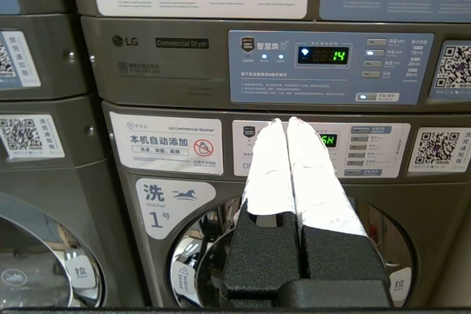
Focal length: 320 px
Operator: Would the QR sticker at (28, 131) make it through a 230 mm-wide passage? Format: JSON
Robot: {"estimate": true}
